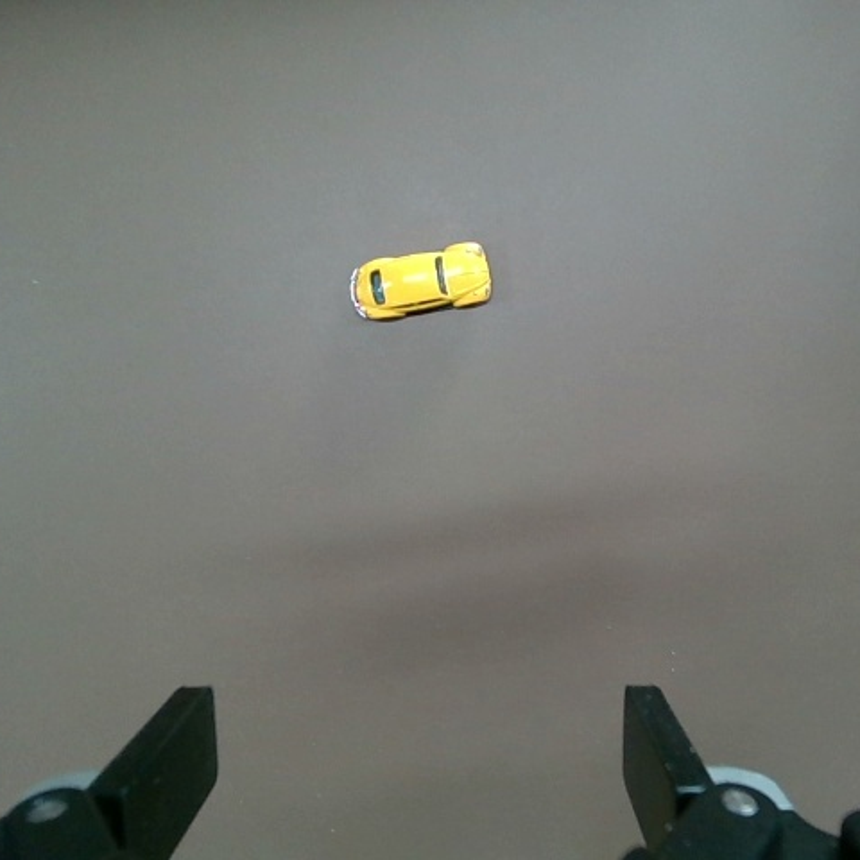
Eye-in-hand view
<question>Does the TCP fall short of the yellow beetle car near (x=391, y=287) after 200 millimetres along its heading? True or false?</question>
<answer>true</answer>
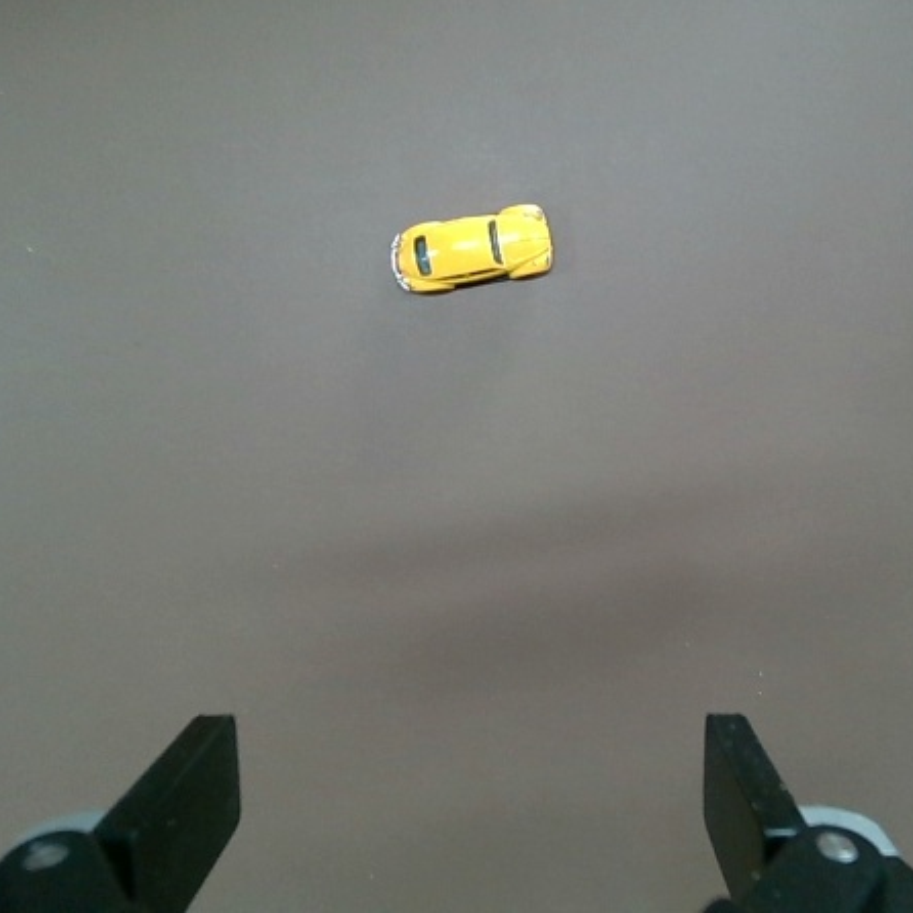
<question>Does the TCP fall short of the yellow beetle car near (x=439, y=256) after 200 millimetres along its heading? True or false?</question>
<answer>true</answer>
